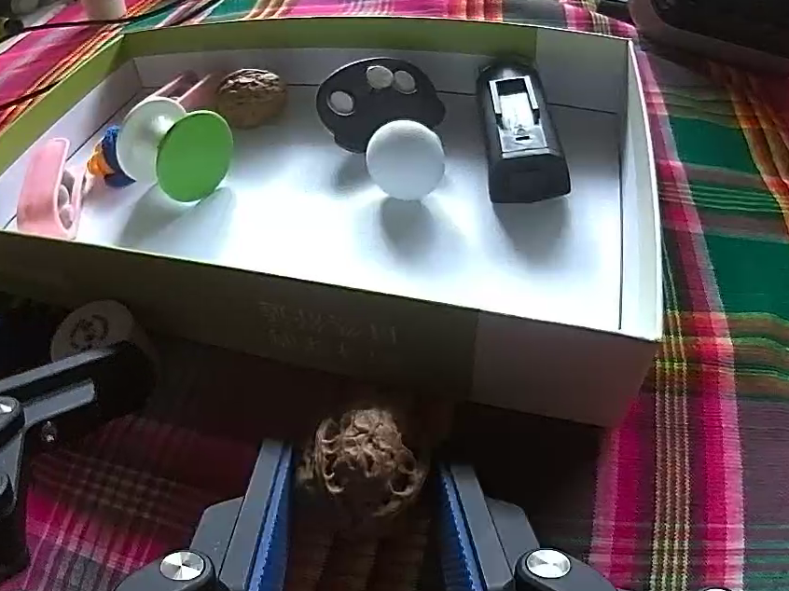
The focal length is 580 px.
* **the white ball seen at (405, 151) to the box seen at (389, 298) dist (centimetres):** 7
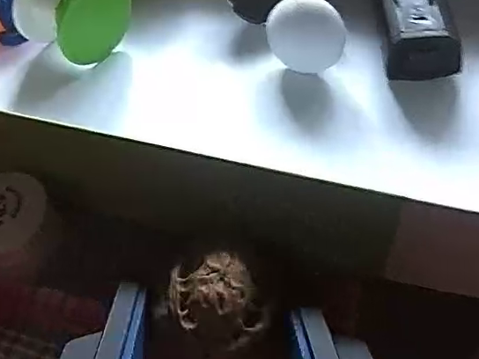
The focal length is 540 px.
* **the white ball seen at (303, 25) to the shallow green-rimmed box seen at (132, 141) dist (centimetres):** 8
